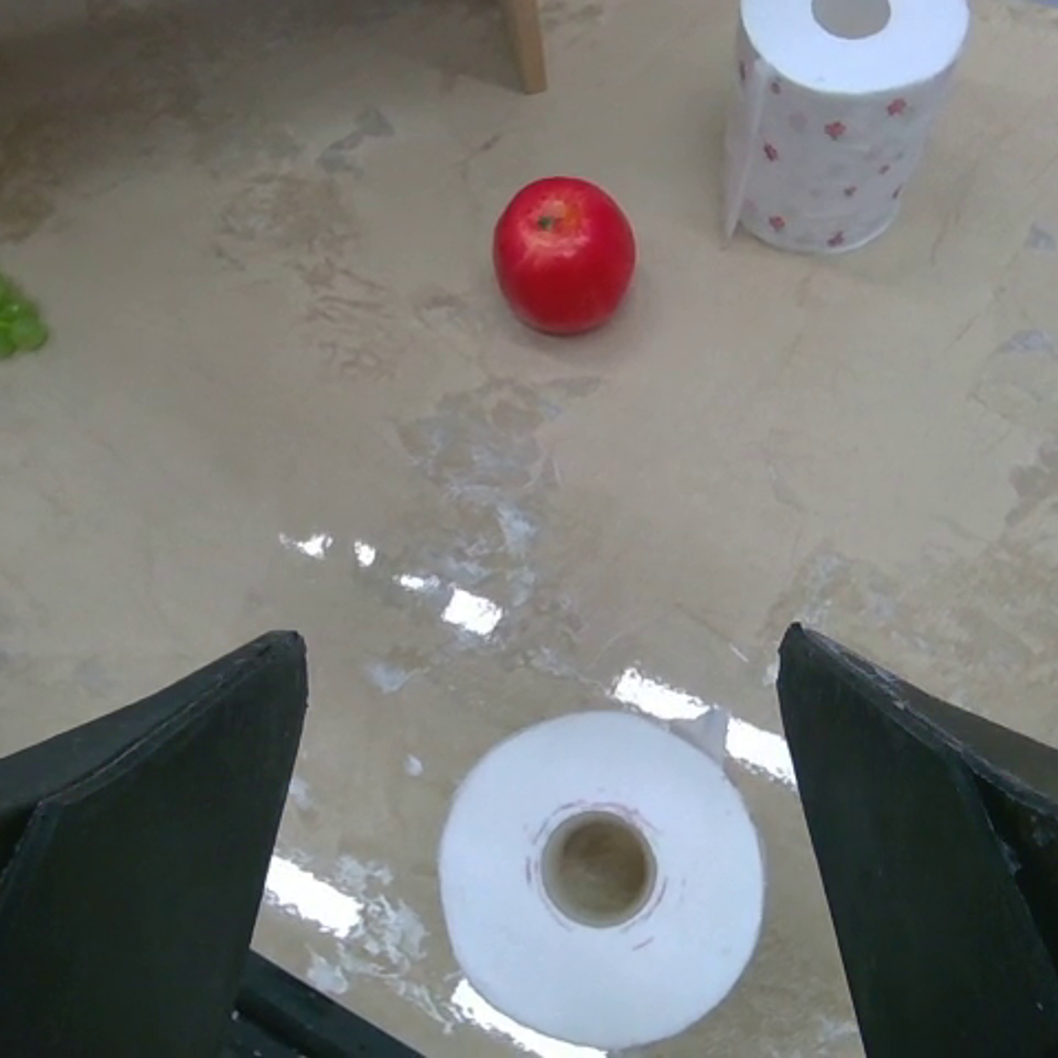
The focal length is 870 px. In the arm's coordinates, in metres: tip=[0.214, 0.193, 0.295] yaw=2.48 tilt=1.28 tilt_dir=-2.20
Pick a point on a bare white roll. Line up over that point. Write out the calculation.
Bare white roll: pixel (600, 847)
Spot straight below the gripper: (596, 779)
Error right in the picture ~ 0.000 m
Error up in the picture ~ -0.021 m
Picture right, in the arm's axes = (cos(yaw), sin(yaw)) = (cos(2.48), sin(2.48)) = (-0.789, 0.614)
Picture up, in the arm's axes = (-sin(yaw), cos(yaw)) = (-0.614, -0.789)
Move = error right * picture right + error up * picture up = 0.000 * (-0.789, 0.614) + (-0.021) * (-0.614, -0.789) = (0.013, 0.017) m
Target = tip + move = (0.214, 0.193) + (0.013, 0.017) = (0.227, 0.210) m
Length of the move = sqrt(0.013**2 + 0.017**2) = 0.021 m
Lined up before moving (within 0.02 m)? 0.021 >= 0.02, so no
